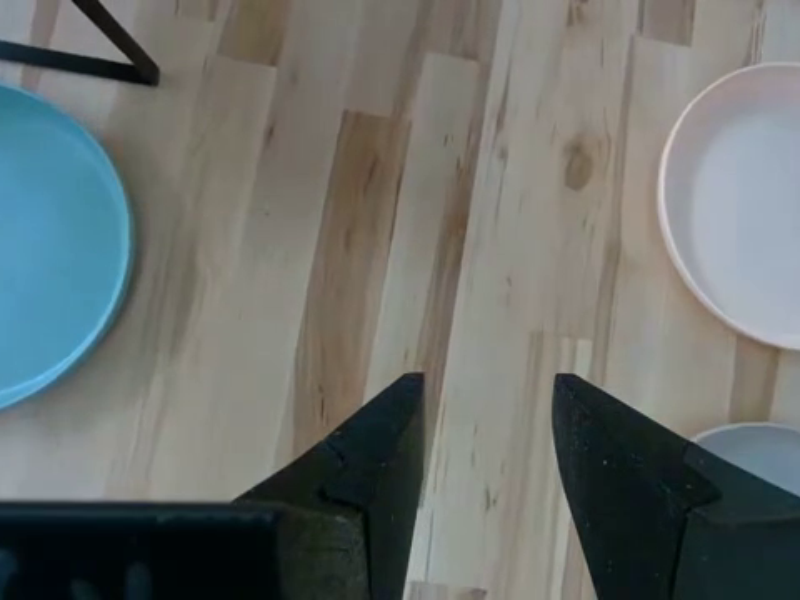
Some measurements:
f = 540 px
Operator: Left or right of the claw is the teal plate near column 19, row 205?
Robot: The teal plate near column 19, row 205? left.
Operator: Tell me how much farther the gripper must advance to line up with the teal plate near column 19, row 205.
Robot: 211 millimeters forward.
